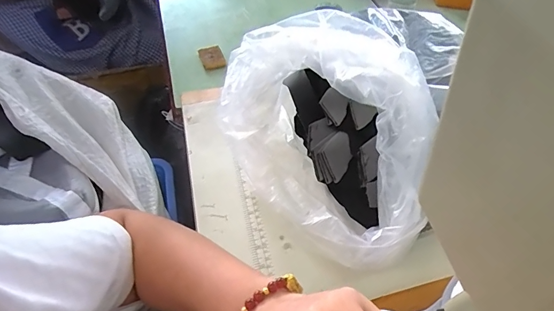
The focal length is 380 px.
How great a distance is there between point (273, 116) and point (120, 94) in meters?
0.745

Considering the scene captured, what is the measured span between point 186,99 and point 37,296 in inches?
16.79

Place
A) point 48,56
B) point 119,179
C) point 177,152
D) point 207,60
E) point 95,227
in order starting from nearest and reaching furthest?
1. point 95,227
2. point 119,179
3. point 207,60
4. point 177,152
5. point 48,56

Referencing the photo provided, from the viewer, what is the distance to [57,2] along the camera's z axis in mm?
876

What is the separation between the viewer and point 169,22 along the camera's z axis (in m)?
0.892

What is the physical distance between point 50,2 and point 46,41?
12.0cm

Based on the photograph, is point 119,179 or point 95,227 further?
point 119,179

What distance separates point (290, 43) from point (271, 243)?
0.253m

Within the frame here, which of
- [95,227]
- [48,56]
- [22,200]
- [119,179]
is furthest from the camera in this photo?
[48,56]

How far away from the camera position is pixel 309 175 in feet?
1.586

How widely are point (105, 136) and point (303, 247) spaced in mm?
302

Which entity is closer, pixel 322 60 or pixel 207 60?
pixel 322 60

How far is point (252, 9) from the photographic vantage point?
3.286ft

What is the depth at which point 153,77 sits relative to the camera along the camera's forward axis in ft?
3.621

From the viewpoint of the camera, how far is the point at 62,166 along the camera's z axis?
0.440 meters

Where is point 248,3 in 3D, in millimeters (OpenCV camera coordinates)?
(-75, -407, 1024)

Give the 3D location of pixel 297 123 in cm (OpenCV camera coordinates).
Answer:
(3.1, -4.8, 57.4)

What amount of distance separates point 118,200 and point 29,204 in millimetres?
95

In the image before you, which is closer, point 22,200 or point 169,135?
point 22,200

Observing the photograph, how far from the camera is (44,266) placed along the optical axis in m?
0.277

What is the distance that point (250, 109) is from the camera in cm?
51.1

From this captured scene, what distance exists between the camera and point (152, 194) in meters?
0.535

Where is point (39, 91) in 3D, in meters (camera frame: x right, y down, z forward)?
(-0.309, -0.083, 0.499)
